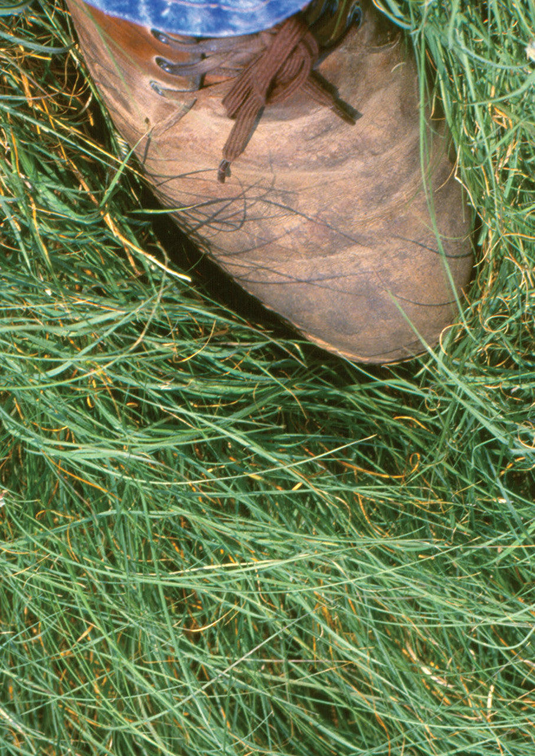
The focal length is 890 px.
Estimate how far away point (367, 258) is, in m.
0.303
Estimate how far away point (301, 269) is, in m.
0.306
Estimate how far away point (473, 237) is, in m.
0.324
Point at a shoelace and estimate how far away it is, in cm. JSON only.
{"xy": [255, 75], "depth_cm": 26.0}
